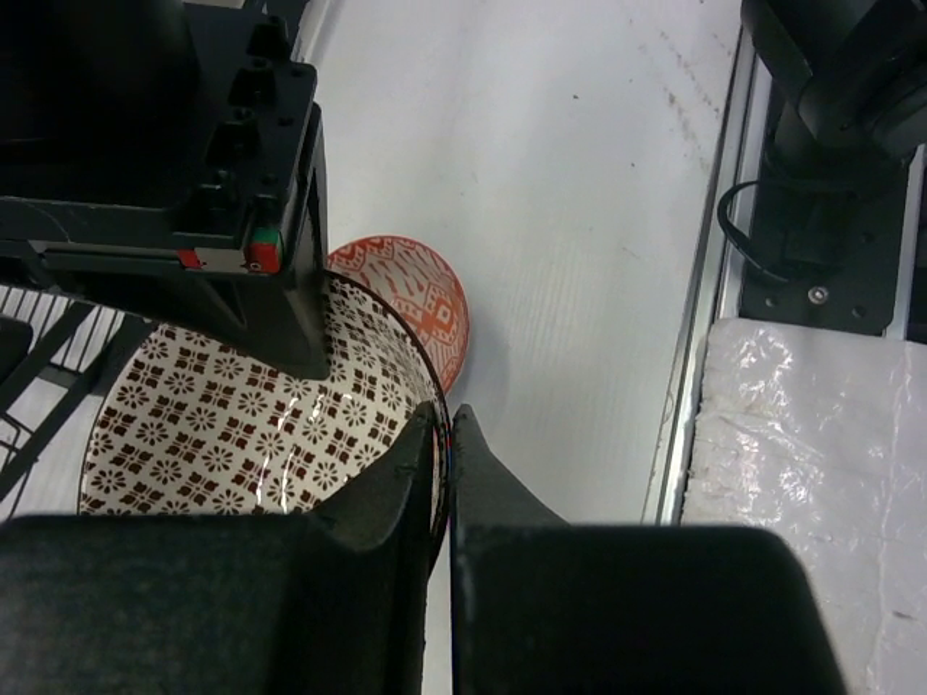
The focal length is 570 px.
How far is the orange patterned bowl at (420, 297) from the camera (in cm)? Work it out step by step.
True size ≈ 8.8 cm
Edge pixels: (363, 237), (466, 348)
Apparent size = sqrt((466 - 363)^2 + (348 - 237)^2) = 151 px
Depth = focal length * true size / apparent size = 570 * 8.8 / 151 = 33.2 cm
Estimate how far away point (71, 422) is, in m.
0.370
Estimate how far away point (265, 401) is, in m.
0.198
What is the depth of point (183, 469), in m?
0.183
